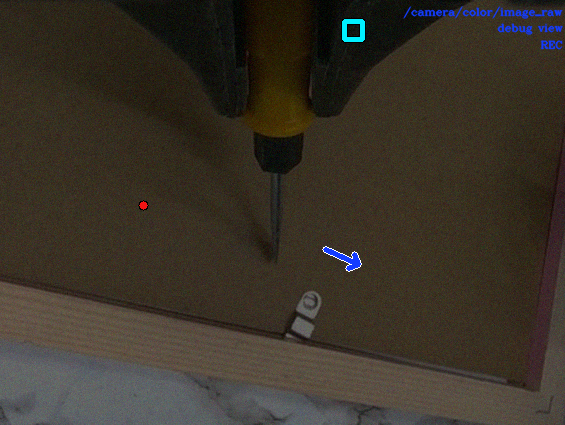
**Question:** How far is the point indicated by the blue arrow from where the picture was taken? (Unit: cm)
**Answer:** 20.5

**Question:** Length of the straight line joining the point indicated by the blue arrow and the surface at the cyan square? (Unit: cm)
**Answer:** 12.7

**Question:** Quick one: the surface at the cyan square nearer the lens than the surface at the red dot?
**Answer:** Yep

